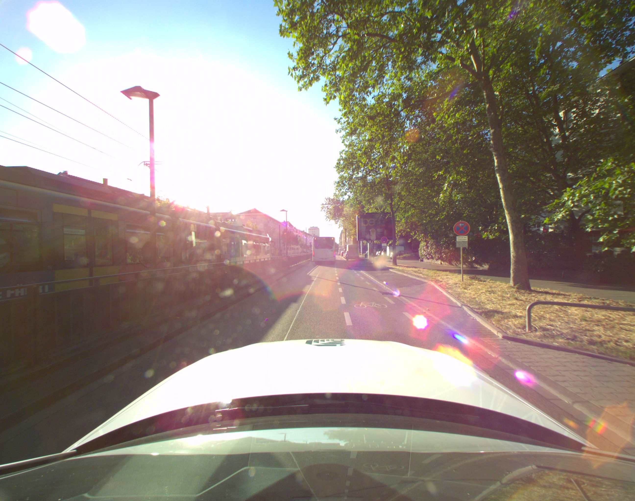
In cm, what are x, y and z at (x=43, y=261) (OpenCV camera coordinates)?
(-584, 26, 498)

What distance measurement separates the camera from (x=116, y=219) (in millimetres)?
6701

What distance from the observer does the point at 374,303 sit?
6.82 m

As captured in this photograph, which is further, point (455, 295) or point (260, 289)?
point (260, 289)

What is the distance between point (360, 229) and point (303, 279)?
13.5 m

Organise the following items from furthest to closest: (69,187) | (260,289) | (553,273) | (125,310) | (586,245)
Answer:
(553,273) > (586,245) > (260,289) > (69,187) > (125,310)

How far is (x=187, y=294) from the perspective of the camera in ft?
18.4

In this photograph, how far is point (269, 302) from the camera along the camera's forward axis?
23.1ft

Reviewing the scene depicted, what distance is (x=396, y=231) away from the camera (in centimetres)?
2482

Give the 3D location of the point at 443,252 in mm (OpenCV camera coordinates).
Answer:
(10962, 270, 21443)

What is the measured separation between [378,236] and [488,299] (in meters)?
18.6

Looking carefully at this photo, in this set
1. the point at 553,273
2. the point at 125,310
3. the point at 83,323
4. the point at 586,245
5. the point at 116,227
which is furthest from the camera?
the point at 553,273

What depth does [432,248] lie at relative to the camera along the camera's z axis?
2401 centimetres

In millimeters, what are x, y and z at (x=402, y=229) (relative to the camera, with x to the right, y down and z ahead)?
(8462, -2045, 24975)

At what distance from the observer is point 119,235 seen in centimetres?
678

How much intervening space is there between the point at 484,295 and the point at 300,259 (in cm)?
1973

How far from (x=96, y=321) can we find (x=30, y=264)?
3.04 m

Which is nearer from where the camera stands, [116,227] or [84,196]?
[84,196]

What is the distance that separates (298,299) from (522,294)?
260 inches

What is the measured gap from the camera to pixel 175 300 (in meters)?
5.18

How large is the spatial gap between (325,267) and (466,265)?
11.9m

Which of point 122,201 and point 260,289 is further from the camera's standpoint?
point 260,289

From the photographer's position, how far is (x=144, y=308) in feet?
14.2
